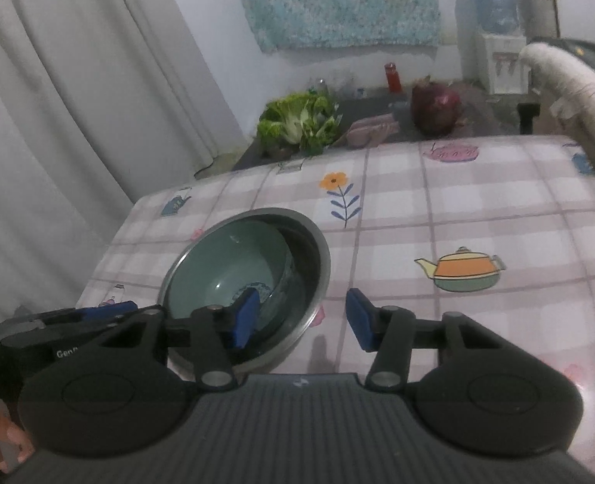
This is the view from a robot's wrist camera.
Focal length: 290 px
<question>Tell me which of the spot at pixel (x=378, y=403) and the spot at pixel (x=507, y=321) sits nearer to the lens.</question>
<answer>the spot at pixel (x=378, y=403)</answer>
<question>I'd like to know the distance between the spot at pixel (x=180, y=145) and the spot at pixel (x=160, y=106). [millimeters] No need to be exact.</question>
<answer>274 millimeters</answer>
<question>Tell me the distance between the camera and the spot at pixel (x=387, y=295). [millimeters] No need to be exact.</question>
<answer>229 millimeters</answer>
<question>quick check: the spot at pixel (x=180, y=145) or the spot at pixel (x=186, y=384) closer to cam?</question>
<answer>the spot at pixel (x=186, y=384)</answer>
